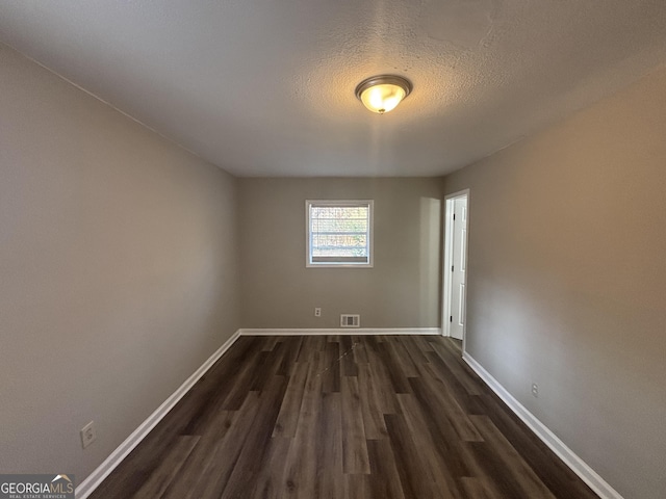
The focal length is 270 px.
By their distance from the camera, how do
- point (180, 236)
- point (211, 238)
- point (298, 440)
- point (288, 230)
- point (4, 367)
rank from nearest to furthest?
point (4, 367) < point (298, 440) < point (180, 236) < point (211, 238) < point (288, 230)

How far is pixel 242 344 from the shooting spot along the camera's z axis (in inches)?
151

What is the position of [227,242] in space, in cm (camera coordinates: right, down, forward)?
(-145, -9, 373)

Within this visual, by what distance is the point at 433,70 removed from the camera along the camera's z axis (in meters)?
1.35

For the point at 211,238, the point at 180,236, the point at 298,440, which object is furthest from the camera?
the point at 211,238

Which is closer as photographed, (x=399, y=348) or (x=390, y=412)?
(x=390, y=412)

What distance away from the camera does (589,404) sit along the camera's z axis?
1722 mm

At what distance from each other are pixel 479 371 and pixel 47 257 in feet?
12.3

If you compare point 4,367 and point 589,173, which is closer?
point 4,367

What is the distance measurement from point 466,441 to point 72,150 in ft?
10.5

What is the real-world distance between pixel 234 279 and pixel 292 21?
3.44 m

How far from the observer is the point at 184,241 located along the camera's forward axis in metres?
2.67

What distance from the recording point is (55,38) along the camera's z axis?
1.13 metres

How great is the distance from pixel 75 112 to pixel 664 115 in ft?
10.1

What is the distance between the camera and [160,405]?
2.30 metres

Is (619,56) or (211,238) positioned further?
(211,238)

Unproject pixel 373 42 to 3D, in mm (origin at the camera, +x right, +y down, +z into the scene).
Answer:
(170, -882, 1153)

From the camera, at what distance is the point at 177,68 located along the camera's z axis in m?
1.33

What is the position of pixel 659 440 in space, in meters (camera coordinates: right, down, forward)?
(1.63, 0.95, 1.36)

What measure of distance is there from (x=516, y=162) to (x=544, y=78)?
3.74ft

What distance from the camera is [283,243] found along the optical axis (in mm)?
4145

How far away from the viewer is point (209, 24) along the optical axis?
105 centimetres

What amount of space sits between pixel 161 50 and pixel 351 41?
832 mm
